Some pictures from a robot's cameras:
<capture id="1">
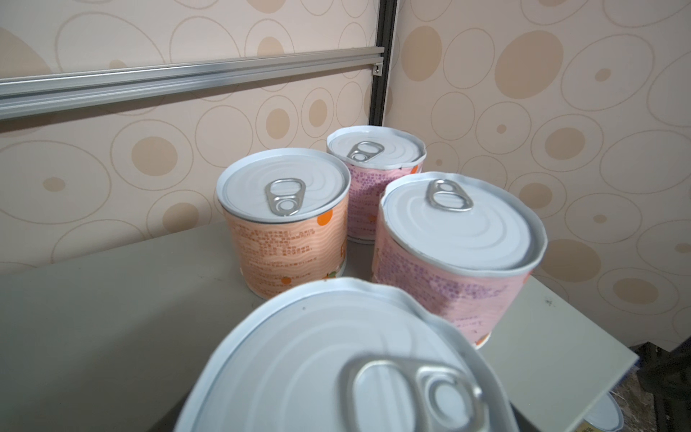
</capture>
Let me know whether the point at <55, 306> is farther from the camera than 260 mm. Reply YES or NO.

NO

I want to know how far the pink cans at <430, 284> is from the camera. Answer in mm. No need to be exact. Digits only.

102

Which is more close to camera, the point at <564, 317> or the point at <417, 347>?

point at <417, 347>

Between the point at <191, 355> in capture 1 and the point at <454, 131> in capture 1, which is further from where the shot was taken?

point at <454, 131> in capture 1

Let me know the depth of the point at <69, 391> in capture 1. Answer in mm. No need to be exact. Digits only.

111

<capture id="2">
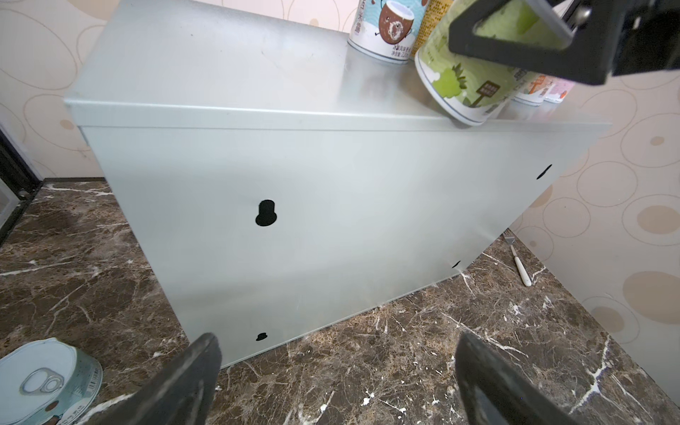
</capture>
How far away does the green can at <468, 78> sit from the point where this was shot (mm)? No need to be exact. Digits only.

152

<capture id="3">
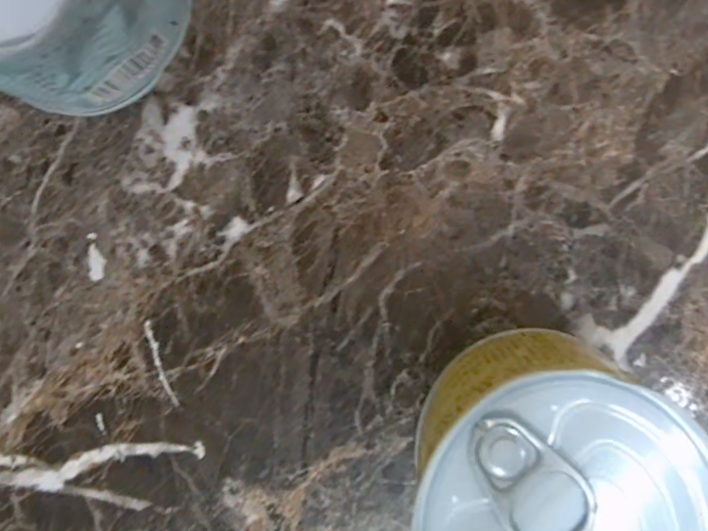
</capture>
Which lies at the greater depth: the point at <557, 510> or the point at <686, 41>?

point at <686, 41>

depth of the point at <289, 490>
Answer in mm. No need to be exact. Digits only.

221

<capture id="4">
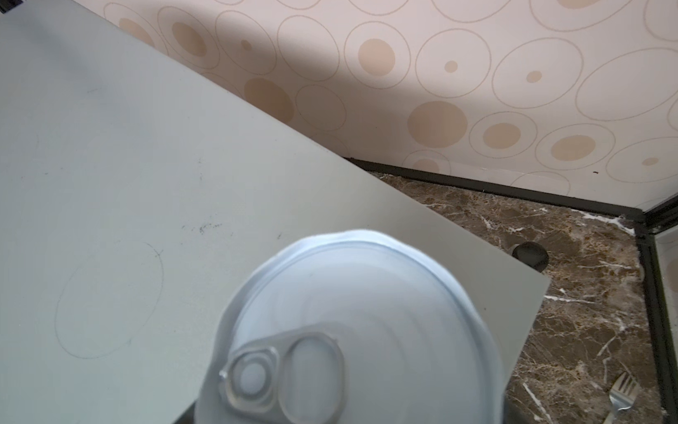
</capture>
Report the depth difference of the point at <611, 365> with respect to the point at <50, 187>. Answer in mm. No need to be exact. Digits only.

191

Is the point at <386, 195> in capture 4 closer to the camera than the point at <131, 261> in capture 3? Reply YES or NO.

YES

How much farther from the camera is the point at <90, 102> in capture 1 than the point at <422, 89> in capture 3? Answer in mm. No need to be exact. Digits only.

64

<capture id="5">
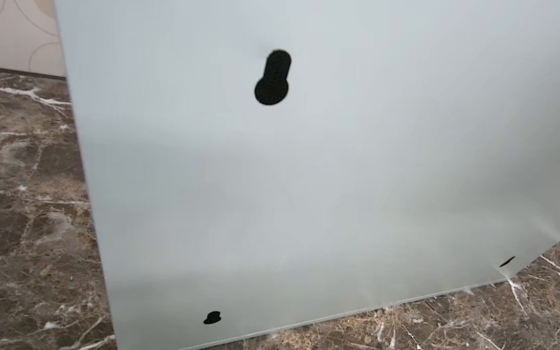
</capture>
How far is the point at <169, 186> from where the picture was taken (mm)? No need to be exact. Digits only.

171

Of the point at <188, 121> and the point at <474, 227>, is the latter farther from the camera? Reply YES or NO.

YES

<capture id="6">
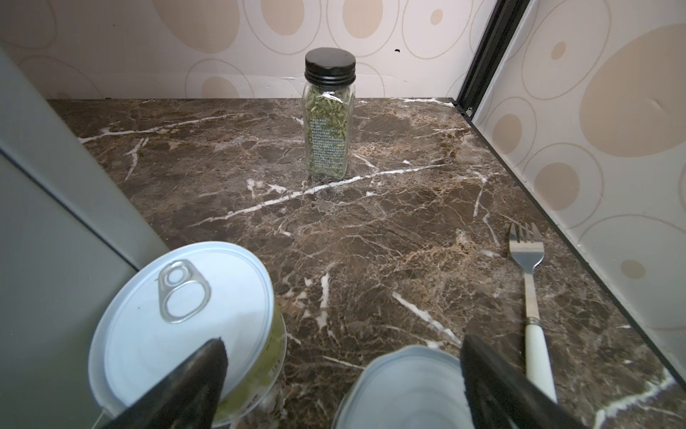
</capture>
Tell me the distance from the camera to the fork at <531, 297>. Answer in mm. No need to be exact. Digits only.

187

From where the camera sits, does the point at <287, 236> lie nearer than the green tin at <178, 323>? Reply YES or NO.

NO

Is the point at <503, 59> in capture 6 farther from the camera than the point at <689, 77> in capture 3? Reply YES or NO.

YES

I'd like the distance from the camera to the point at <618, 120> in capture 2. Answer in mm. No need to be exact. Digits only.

557

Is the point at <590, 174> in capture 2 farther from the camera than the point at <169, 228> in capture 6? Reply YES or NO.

YES

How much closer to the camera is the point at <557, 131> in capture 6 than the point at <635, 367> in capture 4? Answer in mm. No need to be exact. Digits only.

76

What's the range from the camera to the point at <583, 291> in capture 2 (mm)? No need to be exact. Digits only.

632

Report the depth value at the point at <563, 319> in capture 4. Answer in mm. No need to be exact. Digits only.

421

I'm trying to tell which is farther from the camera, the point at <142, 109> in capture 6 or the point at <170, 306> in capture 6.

point at <142, 109> in capture 6

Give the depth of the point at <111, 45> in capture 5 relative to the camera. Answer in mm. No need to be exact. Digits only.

119

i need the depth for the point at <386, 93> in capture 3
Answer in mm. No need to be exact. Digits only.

211

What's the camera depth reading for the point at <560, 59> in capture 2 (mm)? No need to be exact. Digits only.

105

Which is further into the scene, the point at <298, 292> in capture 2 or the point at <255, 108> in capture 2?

point at <298, 292> in capture 2

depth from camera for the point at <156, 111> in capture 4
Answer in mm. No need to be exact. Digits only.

215

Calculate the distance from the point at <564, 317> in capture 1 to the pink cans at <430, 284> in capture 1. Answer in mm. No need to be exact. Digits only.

110

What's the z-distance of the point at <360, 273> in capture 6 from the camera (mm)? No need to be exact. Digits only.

196

